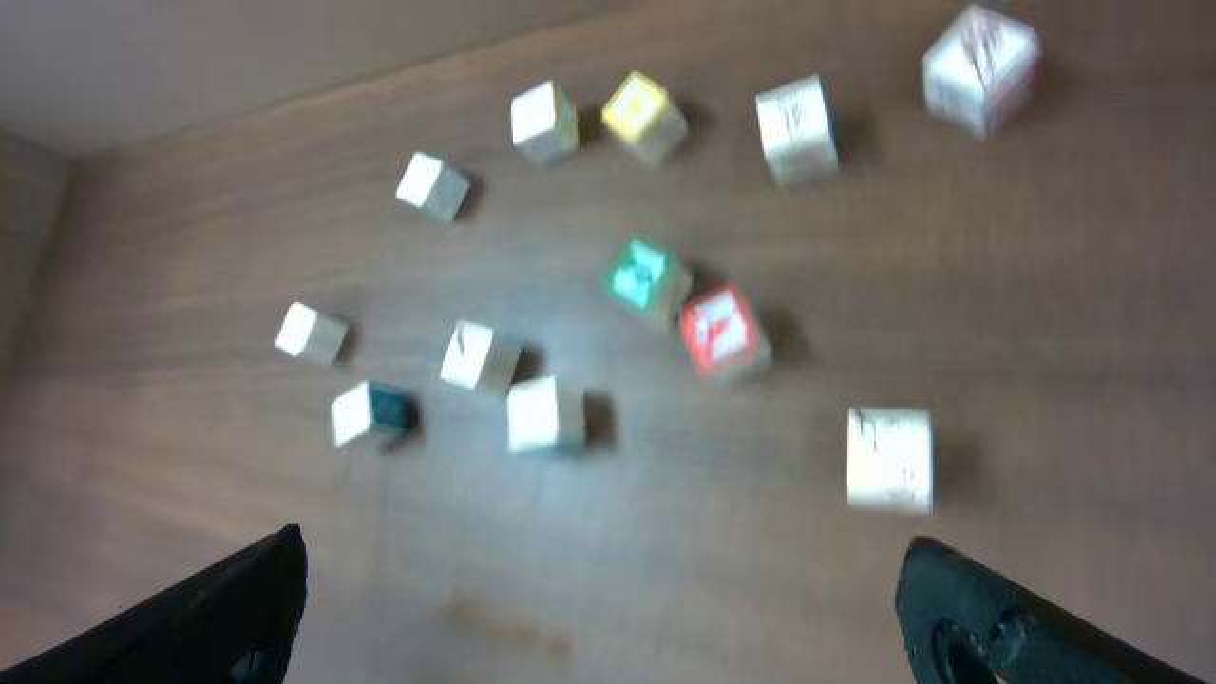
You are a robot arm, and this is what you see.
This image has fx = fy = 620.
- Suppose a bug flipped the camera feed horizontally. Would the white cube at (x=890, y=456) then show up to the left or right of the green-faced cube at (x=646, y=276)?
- left
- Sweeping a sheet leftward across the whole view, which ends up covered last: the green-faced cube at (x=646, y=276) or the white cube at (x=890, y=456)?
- the green-faced cube
